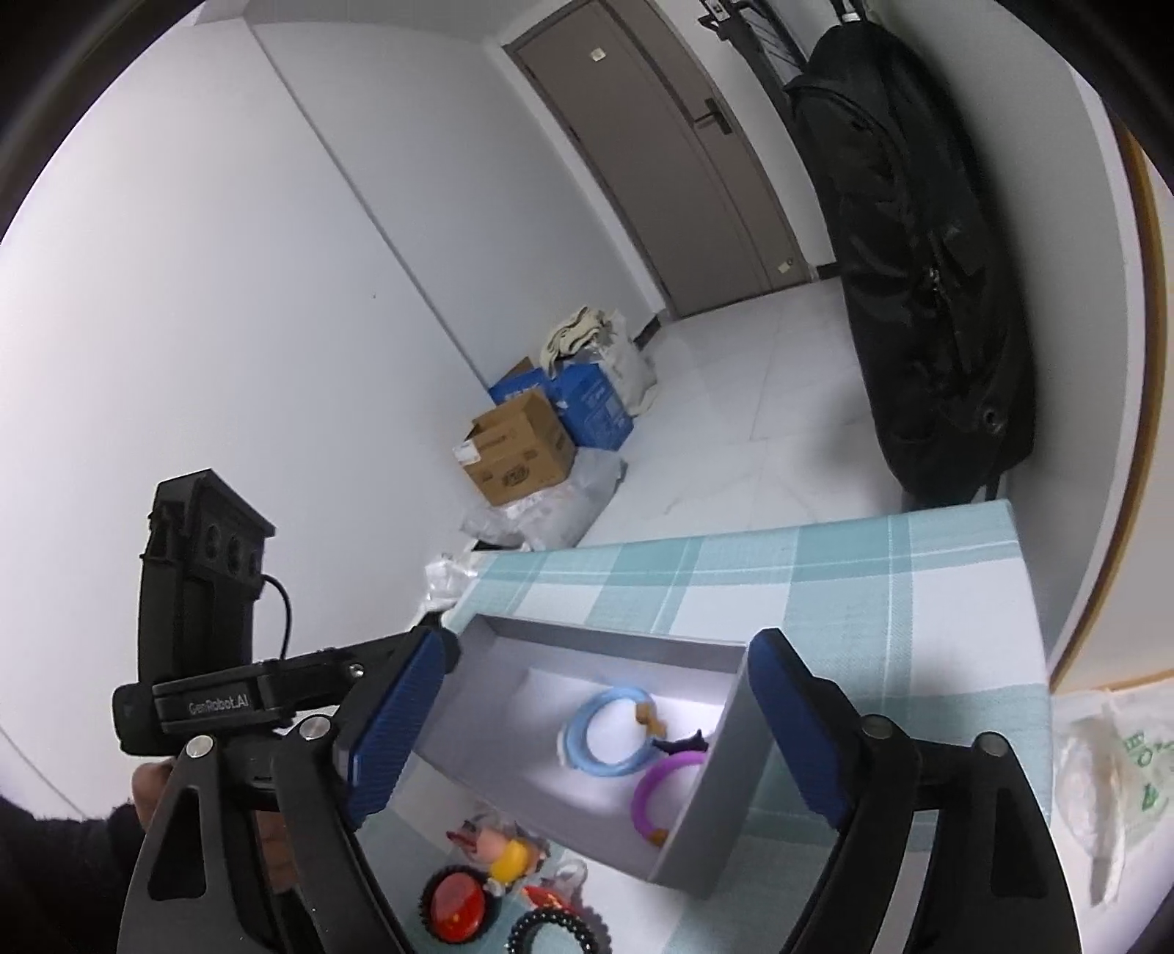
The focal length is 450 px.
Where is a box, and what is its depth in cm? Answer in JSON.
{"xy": [515, 452], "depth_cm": 118.2}
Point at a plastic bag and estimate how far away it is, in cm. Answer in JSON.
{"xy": [552, 518], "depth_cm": 113.6}
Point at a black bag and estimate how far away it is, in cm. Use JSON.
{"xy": [931, 289], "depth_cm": 22.9}
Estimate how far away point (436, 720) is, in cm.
24.3
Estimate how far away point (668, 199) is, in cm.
194.3
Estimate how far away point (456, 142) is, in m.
1.323
